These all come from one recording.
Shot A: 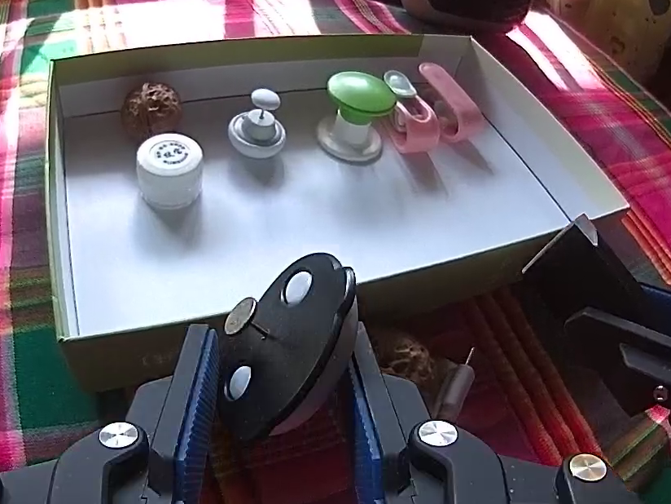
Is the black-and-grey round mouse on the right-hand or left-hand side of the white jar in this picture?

right

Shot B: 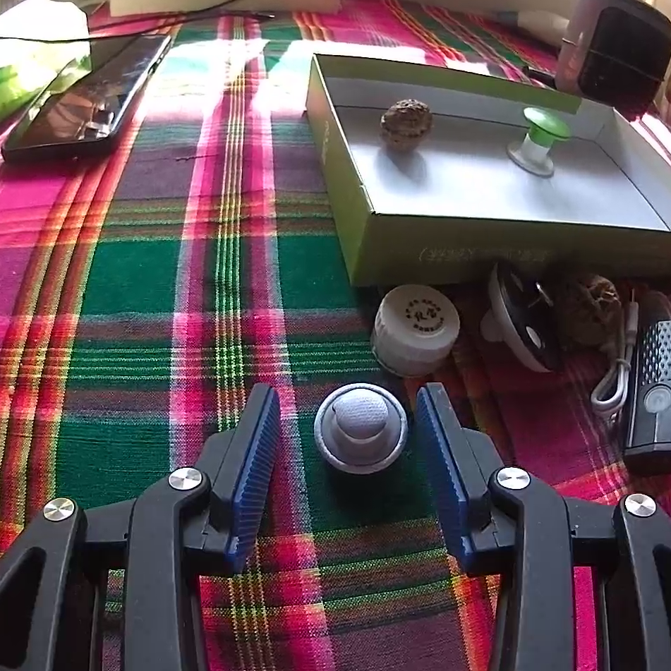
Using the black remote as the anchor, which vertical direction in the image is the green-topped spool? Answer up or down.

up

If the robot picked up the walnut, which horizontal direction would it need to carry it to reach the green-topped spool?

right

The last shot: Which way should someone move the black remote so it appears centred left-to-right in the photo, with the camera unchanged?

left

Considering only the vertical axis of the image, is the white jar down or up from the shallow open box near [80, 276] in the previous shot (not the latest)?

up

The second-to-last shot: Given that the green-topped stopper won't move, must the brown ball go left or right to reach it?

right

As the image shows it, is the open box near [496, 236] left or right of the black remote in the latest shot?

left

